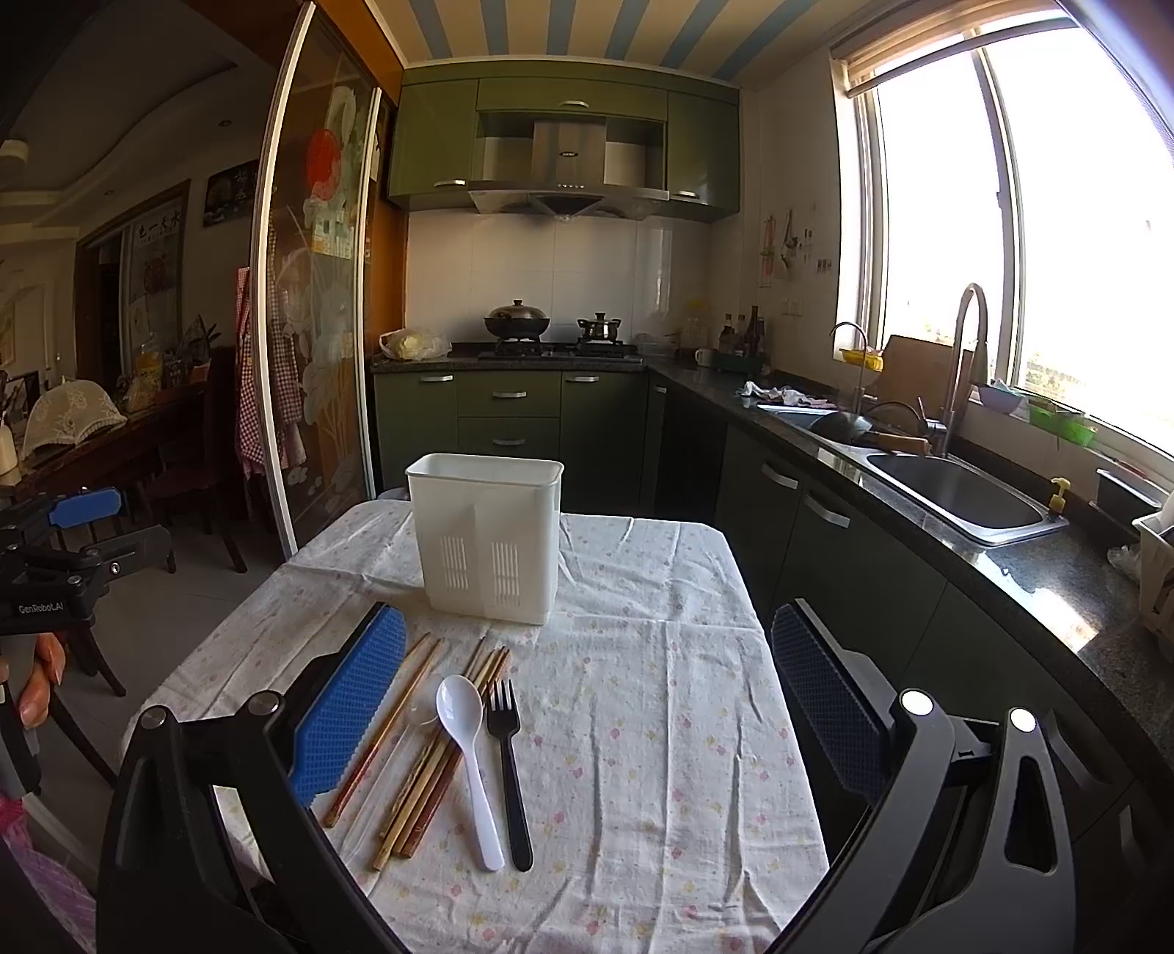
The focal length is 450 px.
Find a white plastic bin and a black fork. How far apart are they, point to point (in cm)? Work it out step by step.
White plastic bin: pixel (486, 514), depth: about 39.9 cm
Black fork: pixel (503, 723), depth: about 31.9 cm
Offset in the image plane: about 16.4 cm
Depth offset = 39.9 - 31.9 = 8.0 cm
Total distance = sqrt(offset in the image plane^2 + depth offset^2) = sqrt(16.4^2 + 8.0^2) = 18.2 cm
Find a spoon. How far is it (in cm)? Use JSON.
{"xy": [458, 700], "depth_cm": 32.1}
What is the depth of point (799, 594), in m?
0.811
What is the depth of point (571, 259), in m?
2.279
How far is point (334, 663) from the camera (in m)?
0.081
